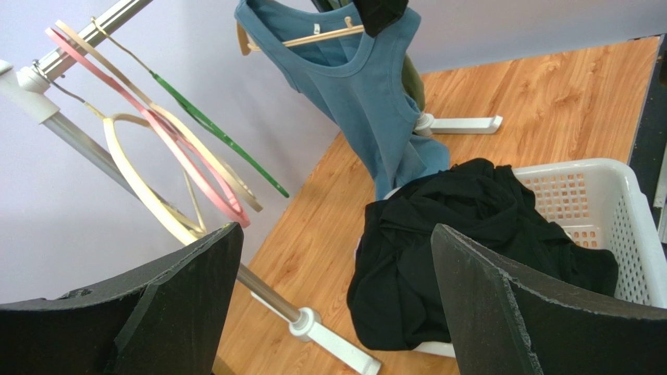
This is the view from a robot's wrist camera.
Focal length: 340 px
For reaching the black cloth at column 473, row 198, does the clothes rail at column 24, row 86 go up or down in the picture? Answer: down
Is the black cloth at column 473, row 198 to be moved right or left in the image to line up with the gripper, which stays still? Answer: left
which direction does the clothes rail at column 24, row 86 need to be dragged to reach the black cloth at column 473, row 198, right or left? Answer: right
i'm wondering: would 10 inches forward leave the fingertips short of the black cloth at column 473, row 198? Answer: no
